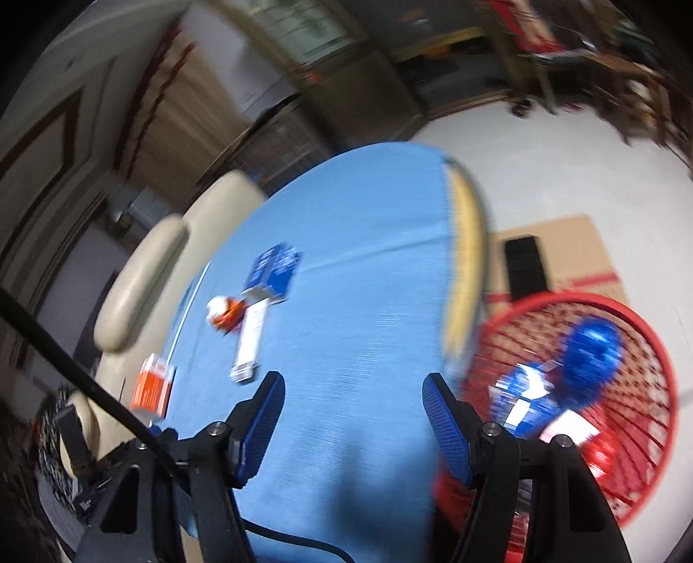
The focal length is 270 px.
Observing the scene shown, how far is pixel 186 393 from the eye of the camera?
0.424 m

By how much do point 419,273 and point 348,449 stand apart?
0.173 meters

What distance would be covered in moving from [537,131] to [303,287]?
1.814 m

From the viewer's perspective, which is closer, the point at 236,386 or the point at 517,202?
the point at 236,386

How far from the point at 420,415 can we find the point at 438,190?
0.886 feet

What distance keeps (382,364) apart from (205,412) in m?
0.308

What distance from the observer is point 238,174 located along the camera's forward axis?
39.22 inches

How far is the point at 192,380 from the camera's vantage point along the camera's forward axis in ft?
1.430

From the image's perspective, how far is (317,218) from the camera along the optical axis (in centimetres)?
47.1

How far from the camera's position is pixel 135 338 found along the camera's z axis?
2.133ft

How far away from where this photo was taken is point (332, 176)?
56.3 cm

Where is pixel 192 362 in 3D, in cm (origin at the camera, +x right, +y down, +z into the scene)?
(-32.7, 12.0, 47.5)

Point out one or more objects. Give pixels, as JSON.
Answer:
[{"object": "red basket", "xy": [650, 389]}]

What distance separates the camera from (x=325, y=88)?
1400 mm

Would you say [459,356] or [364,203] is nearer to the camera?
[459,356]

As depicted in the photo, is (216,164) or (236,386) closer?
(236,386)

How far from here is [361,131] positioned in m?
1.709

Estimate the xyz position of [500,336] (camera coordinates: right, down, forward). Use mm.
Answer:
(148, 32, 234)
